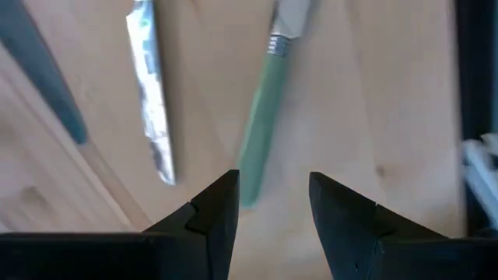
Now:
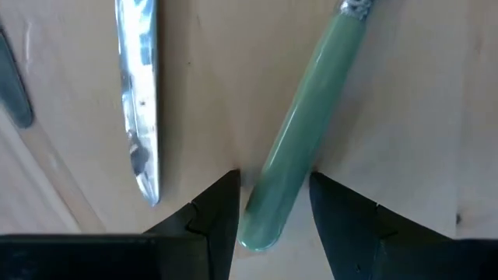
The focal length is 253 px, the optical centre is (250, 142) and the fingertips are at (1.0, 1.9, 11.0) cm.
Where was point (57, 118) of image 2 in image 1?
[102, 134]
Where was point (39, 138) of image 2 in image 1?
[91, 150]
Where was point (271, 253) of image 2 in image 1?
[258, 212]
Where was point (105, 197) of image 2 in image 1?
[139, 187]
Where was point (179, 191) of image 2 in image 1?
[188, 177]
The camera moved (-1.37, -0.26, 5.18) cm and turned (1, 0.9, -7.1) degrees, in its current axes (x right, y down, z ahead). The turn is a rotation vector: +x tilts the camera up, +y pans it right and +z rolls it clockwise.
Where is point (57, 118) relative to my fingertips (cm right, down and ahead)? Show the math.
In image 1: (102, 134)
Lens distortion: small
Without the rotation = (102, 134) rotated by (-1, -0.9, 7.1) degrees = (99, 120)
Parallax in x = 99 − 57 = 42 px
Pixels from centre = 99 − 250 = -151 px
Depth = (focal length × move right − pixels from centre × move ahead) ÷ parallax = (253 × (-1.37) − (-151) × 5.18) ÷ 42 = (-346.61 − (-782.18)) ÷ 42 = 435.57 ÷ 42 = 10.4 cm
Right of the camera ≈ -8.1 cm
Down from the camera ≈ -1.0 cm
From the fingertips = (right, down, depth) − fingertips = (-8.1, -1.0, 10.4) − (1.0, 1.9, 11.0) = (-9.1, -2.9, -0.6) cm
Would the fingertips close on that exact spot? no
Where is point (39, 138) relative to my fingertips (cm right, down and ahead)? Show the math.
In image 1: (91, 150)
Lens distortion: small
Without the rotation = (91, 150) rotated by (-1, -0.9, 7.1) degrees = (85, 134)
Parallax in x = 85 − 39 = 46 px
Pixels from centre = 85 − 250 = -165 px
Depth = (focal length × move right − pixels from centre × move ahead) ÷ parallax = (253 × (-1.37) − (-165) × 5.18) ÷ 46 = (-346.61 − (-854.7)) ÷ 46 = 508.09 ÷ 46 = 11.0 cm
Right of the camera = (x − centre x) × depth ÷ focal length = (39 − 250) × 11.0 ÷ 253 = -9.2 cm
Down from the camera = (y − centre y) × depth ÷ focal length = (138 − 142) × 11.0 ÷ 253 = -0.2 cm
From the fingertips = (right, down, depth) − fingertips = (-9.2, -0.2, 11.0) − (1.0, 1.9, 11.0) = (-10.2, -2.1, 0.0) cm
Would the fingertips close on that exact spot? no
